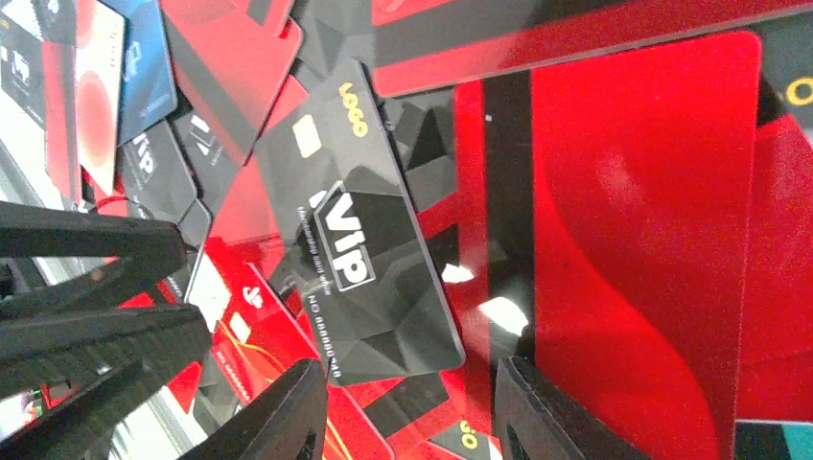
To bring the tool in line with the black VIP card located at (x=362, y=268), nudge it left.
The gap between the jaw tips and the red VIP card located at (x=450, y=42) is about 8cm.
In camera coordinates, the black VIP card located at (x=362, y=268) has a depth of 12cm.
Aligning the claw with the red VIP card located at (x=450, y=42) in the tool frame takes 1cm right and 7cm up.
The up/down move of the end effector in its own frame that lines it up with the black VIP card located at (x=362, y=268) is 1cm up.
